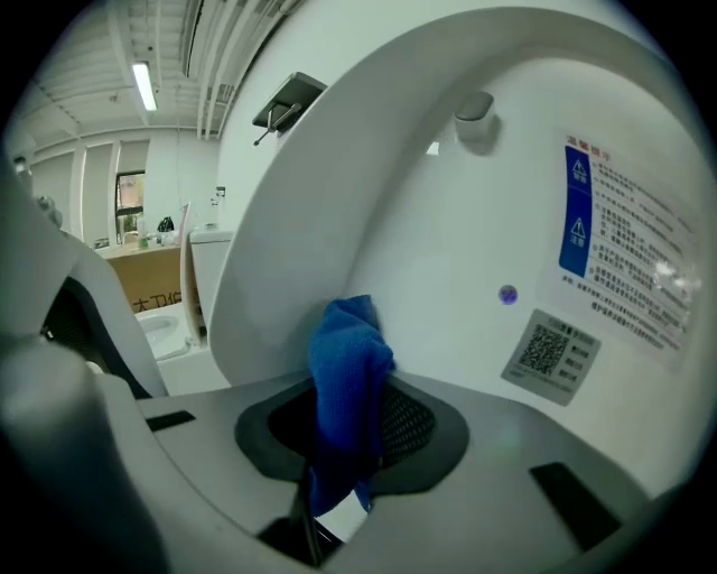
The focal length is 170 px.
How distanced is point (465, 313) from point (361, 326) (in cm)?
5.7

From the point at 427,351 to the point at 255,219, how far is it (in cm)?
11.3

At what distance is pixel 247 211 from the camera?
0.210 feet

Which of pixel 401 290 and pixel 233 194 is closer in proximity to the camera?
pixel 401 290

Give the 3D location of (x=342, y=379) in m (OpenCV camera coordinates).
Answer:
(-0.006, 0.040, 0.067)

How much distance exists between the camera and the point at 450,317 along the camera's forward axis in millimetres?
84

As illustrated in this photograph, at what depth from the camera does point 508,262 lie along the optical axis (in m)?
0.068

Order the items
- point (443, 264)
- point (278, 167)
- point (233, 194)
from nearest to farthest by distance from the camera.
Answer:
1. point (278, 167)
2. point (443, 264)
3. point (233, 194)

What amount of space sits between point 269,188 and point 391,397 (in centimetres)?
11.3

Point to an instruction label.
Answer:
[627,241]

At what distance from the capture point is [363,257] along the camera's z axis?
11.2 cm

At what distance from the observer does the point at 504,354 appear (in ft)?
0.221

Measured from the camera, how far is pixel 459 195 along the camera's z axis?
80mm

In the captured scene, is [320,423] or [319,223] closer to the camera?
[320,423]

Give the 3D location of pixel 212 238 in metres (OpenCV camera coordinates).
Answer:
(-0.374, -0.125, 0.352)

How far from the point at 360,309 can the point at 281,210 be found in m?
0.073

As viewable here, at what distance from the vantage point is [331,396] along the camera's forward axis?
6.5cm

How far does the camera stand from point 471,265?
3.08 inches
